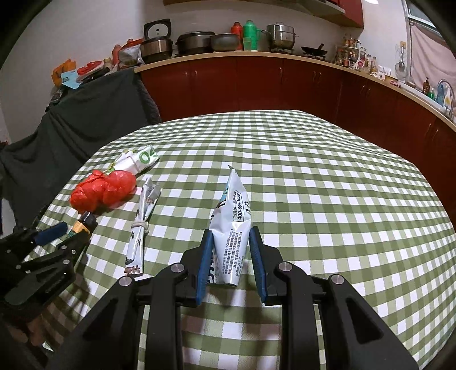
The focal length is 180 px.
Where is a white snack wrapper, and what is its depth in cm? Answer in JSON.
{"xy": [230, 225], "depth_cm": 11.9}
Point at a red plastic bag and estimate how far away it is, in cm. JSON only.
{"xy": [110, 189], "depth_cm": 17.9}
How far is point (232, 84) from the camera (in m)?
1.128
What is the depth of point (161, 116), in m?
1.164
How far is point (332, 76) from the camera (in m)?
1.184
